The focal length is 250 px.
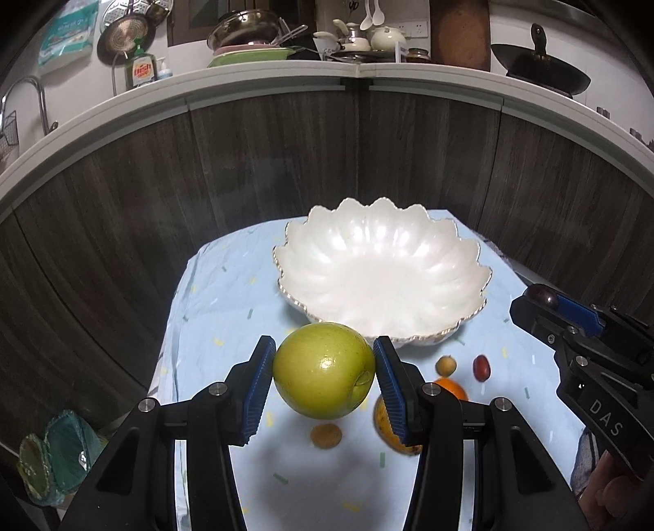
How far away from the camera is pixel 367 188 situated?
714 millimetres

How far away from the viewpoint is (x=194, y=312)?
0.318m

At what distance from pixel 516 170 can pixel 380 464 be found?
53.8 centimetres

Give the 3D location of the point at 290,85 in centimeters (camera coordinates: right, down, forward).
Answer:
(-7.2, -41.9, 42.5)

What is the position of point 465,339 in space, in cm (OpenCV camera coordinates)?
(17.9, 7.9, 27.5)

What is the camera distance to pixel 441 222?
1.205 feet

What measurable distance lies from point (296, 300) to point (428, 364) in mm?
166

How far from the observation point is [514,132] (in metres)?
0.318

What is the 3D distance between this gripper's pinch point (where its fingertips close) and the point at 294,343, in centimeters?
2.7

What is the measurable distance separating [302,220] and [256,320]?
25.9 centimetres

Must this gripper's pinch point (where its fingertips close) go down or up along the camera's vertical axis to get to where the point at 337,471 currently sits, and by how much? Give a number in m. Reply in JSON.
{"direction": "down", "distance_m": 0.141}

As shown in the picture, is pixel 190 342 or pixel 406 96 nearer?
pixel 190 342

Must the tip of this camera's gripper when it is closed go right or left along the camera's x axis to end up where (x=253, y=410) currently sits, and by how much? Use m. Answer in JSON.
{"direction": "left", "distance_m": 0.024}

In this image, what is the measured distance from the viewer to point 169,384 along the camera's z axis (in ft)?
0.771

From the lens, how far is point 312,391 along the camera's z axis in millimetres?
93

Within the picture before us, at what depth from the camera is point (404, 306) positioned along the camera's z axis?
12.52 inches

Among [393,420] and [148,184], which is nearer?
[393,420]

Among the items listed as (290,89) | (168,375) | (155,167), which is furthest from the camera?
(290,89)

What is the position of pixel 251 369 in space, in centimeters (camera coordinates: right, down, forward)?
(-2.8, 3.5, 8.8)

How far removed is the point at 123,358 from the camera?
45.6cm

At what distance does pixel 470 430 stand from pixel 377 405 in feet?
0.560

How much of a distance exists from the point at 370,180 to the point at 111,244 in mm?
674

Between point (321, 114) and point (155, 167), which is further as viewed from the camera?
point (321, 114)

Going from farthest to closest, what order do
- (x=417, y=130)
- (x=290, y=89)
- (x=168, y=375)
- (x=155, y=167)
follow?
(x=417, y=130) → (x=290, y=89) → (x=155, y=167) → (x=168, y=375)

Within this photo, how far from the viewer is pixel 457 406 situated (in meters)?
0.064

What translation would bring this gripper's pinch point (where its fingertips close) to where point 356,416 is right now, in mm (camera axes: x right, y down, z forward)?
(32, 103, 89)

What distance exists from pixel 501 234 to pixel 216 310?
1.895 feet
